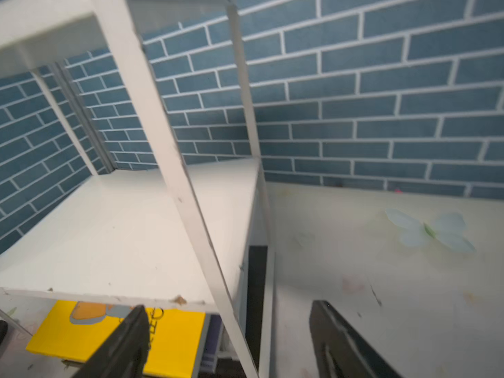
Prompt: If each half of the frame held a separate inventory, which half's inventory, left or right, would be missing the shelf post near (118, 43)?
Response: right

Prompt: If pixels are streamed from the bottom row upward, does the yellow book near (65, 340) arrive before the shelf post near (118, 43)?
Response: yes

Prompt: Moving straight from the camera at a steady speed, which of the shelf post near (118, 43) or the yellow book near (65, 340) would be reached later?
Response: the yellow book

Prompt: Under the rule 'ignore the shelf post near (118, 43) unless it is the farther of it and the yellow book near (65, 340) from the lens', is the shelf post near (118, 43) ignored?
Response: yes

